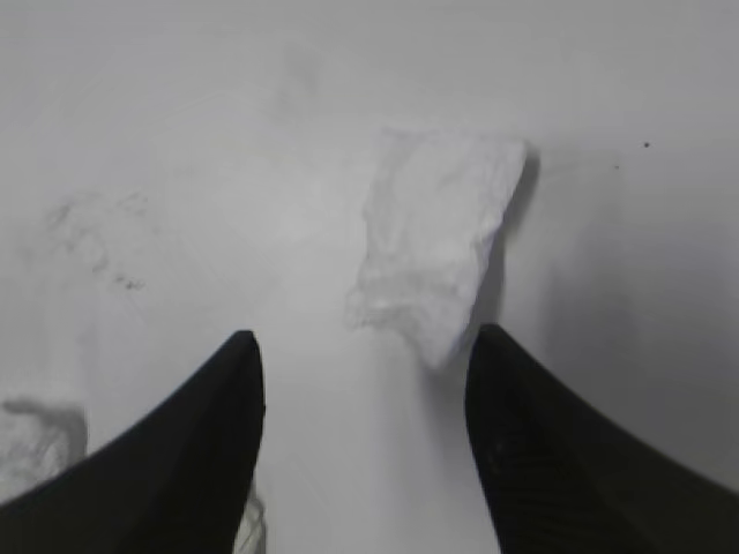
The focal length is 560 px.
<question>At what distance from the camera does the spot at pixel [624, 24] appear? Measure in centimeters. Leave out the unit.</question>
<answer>14.6</answer>
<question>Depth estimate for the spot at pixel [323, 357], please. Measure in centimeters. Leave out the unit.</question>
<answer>17.5</answer>
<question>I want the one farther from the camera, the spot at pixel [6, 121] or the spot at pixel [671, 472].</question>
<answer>spot at pixel [6, 121]</answer>
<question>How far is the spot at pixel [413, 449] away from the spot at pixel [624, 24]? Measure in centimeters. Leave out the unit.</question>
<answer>13.3</answer>
